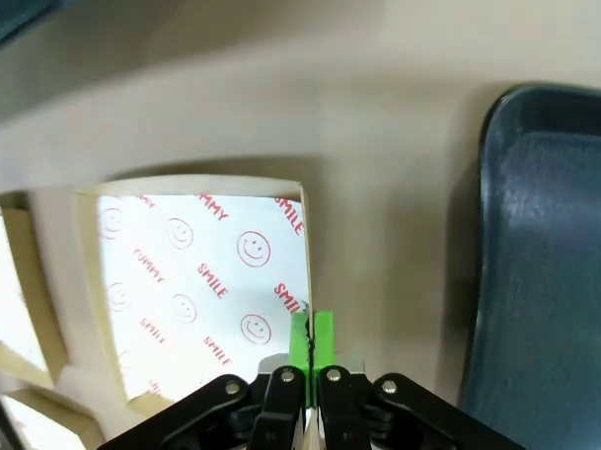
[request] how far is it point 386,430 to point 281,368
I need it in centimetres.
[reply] 3.7
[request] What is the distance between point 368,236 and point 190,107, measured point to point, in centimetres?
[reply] 11.1
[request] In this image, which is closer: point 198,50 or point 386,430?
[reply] point 386,430
